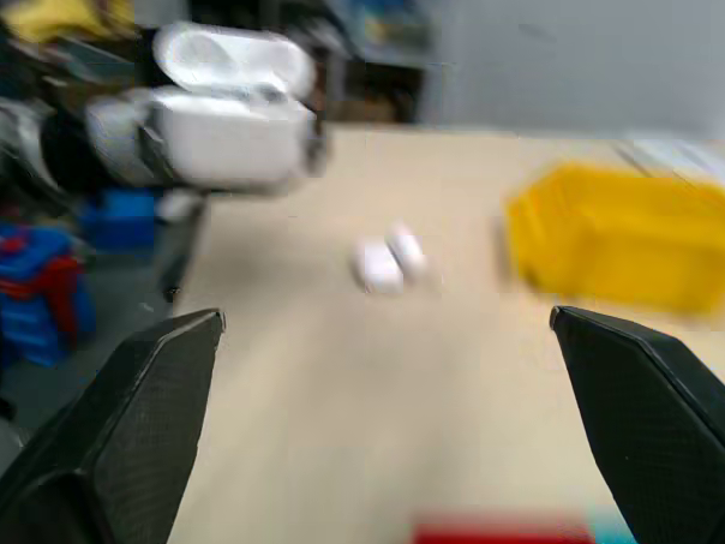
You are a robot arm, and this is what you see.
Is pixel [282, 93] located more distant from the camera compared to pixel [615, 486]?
yes
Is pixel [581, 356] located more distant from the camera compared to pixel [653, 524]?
yes
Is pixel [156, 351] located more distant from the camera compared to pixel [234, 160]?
no
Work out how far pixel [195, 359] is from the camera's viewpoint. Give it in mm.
85
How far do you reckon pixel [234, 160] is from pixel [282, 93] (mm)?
29
